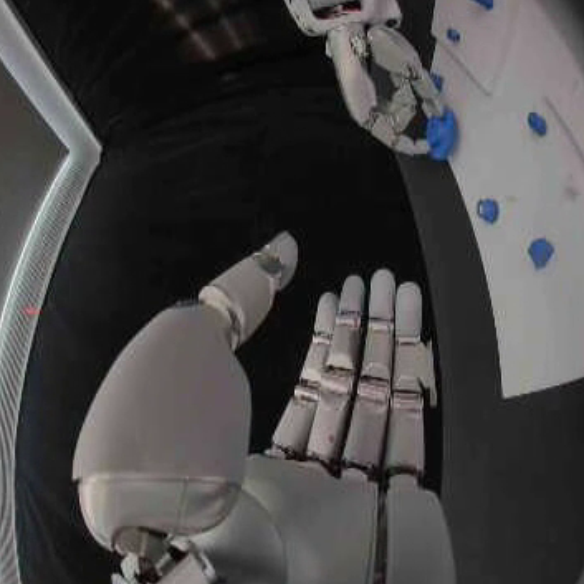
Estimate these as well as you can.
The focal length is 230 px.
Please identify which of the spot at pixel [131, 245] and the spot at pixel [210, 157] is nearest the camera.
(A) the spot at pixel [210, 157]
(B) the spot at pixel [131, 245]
B
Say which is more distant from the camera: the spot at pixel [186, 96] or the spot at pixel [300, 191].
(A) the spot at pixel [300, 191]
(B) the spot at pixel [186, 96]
B
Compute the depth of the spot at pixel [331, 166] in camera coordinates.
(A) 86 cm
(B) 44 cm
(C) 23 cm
A
